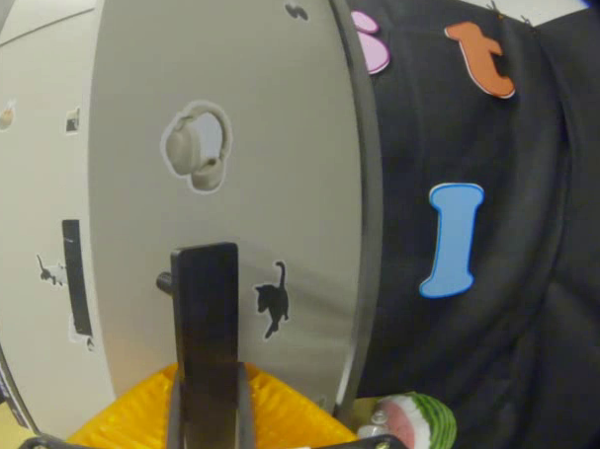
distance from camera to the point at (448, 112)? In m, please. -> 0.666 metres.
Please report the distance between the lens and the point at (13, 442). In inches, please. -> 11.8 inches.
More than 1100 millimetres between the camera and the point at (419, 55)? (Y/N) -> N.
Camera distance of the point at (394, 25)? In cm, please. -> 64.9 centimetres.
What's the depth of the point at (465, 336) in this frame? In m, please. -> 0.752 metres.
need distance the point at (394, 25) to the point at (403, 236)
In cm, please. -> 60.7 centimetres.
